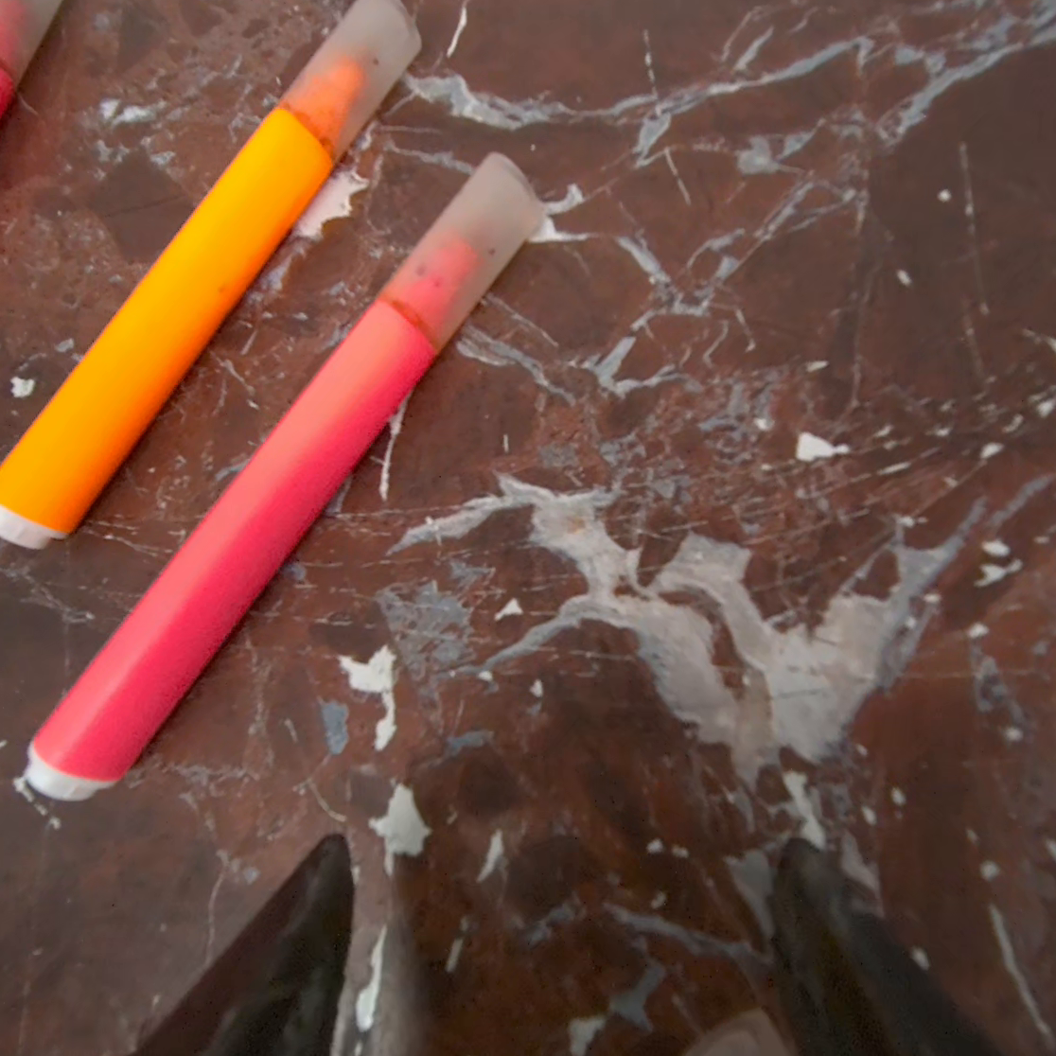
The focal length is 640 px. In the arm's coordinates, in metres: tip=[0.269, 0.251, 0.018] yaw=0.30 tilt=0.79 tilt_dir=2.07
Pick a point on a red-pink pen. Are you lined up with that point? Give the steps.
Red-pink pen: at (96, 735)
Spot straight below the gripper: (559, 853)
Gap right in the image ~ -0.077 m
Gap up in the image ~ 0.018 m
Image right, in the arm's axes = (cos(yaw), sin(yaw)) = (cos(0.30), sin(0.30)) = (0.955, 0.296)
Image up, in the arm's axes = (-sin(yaw), cos(yaw)) = (-0.296, 0.955)
Move = gap right * image right + gap up * image up = -0.077 * (0.955, 0.296) + 0.018 * (-0.296, 0.955) = (-0.079, -0.006) m
Goal = tip + move = (0.269, 0.251) + (-0.079, -0.006) = (0.190, 0.245) m
Distance to move = sqrt((-0.079)**2 + (-0.006)**2) = 0.079 m
Lined up (within 0.02 m)? 0.079 >= 0.02, so no
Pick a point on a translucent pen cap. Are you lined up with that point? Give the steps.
Translucent pen cap: at (348, 77)
Spot straight below the gripper: (559, 853)
Gap right in the image ~ -0.043 m
Gap up in the image ~ 0.145 m
Image right, in the arm's axes = (cos(yaw), sin(yaw)) = (cos(0.30), sin(0.30)) = (0.955, 0.296)
Image up, in the arm's axes = (-sin(yaw), cos(yaw)) = (-0.296, 0.955)
Move = gap right * image right + gap up * image up = -0.043 * (0.955, 0.296) + 0.145 * (-0.296, 0.955) = (-0.084, 0.126) m
Goal = tip + move = (0.269, 0.251) + (-0.084, 0.126) = (0.185, 0.377) m
Distance to move = sqrt((-0.084)**2 + 0.126**2) = 0.151 m
Lined up (within 0.02 m)? 0.151 >= 0.02, so no
